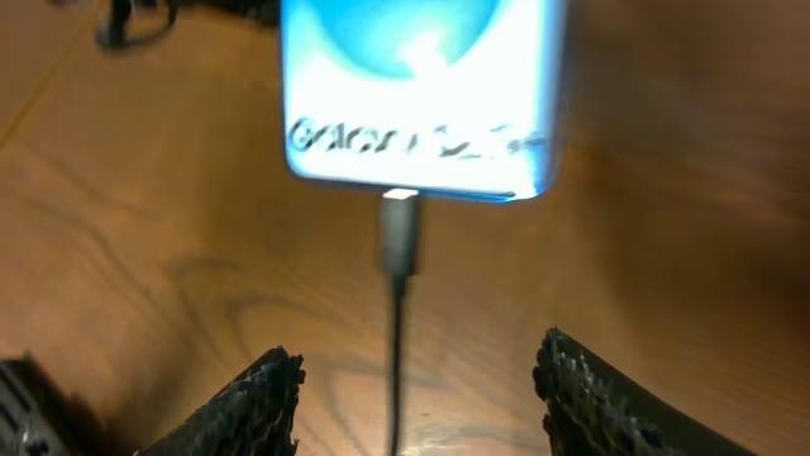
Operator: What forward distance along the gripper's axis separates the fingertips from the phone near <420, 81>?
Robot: 3.6 cm
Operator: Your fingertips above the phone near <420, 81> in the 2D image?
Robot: no
